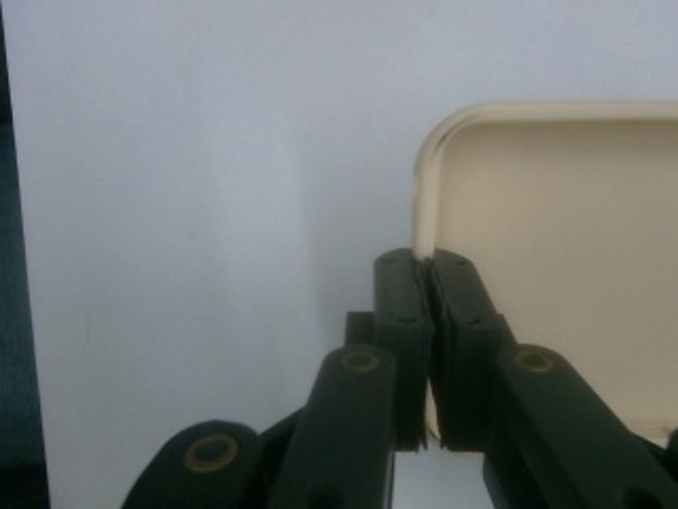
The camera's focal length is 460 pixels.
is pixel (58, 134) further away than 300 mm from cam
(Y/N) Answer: N
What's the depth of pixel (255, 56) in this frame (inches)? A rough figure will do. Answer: 7 in
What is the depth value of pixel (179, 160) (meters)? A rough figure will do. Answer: 0.17 m
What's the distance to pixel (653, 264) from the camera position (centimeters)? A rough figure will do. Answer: 9 cm
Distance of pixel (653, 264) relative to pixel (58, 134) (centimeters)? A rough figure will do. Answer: 19 cm
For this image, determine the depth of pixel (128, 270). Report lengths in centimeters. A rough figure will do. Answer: 17 cm
